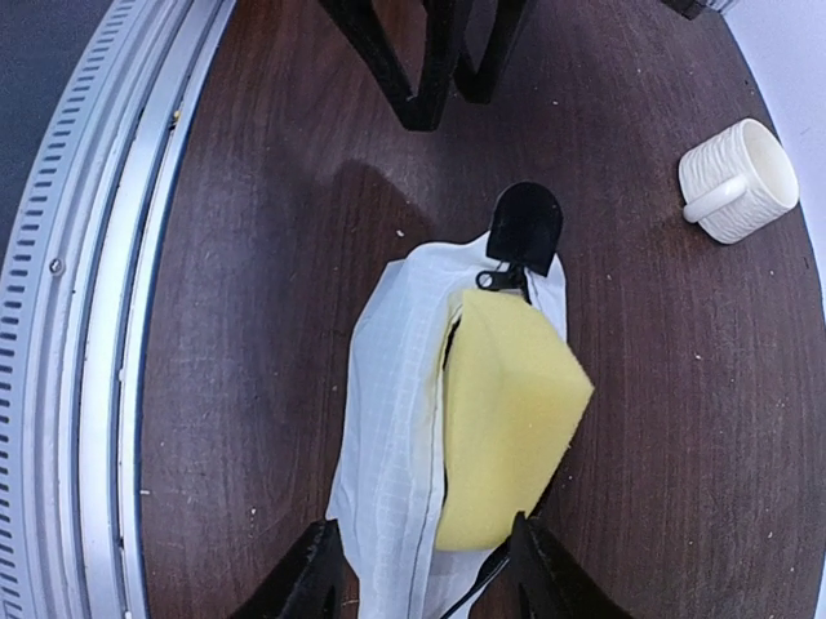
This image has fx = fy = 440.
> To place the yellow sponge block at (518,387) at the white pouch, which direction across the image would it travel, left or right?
left
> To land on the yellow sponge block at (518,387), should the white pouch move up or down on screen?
up
